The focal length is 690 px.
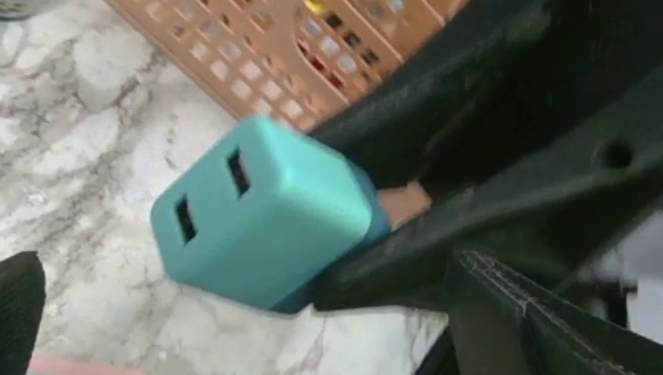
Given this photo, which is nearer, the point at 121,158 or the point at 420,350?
the point at 121,158

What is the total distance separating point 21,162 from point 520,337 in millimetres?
368

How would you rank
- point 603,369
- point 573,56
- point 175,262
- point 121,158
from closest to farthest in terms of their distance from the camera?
point 603,369, point 175,262, point 573,56, point 121,158

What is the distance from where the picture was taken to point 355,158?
0.647 feet

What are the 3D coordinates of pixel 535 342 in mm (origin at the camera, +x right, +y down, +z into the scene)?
(30, 23, 105)

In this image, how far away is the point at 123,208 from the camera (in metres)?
0.44

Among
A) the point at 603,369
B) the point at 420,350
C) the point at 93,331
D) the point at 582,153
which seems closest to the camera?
the point at 603,369

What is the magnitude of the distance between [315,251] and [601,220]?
0.08 meters

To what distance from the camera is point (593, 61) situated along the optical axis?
0.652ft

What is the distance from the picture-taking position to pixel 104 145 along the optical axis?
445 millimetres

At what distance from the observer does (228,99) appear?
0.52m

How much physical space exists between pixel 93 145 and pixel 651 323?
0.40m

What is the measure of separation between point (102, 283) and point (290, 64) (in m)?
0.19

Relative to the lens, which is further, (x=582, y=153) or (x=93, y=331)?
(x=93, y=331)

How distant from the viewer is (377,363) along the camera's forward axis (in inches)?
21.28

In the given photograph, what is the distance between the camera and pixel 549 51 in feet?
0.68

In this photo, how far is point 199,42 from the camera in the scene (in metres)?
0.49

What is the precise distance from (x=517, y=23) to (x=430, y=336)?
16.97 inches

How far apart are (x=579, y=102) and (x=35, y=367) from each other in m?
0.29

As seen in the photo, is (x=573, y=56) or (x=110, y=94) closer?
(x=573, y=56)

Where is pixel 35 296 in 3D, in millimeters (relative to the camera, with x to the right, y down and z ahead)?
(-62, 23, 139)

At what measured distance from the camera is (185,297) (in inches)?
17.65

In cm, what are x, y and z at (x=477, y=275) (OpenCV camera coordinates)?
(2.7, 1.6, 13.2)
